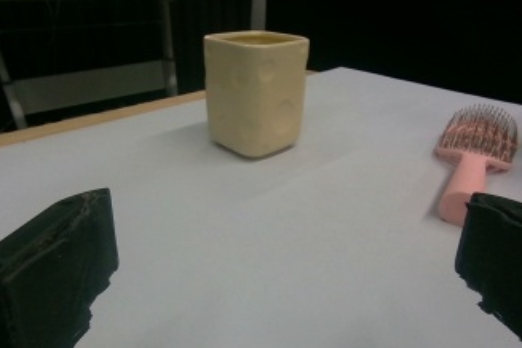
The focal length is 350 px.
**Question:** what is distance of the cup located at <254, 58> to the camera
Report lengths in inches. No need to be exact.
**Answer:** 12 in

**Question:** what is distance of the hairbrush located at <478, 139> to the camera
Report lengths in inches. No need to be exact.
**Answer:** 14 in

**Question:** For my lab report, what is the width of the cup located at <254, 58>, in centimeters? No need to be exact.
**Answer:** 10 cm

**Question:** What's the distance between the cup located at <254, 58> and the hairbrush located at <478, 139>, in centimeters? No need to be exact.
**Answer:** 24 cm

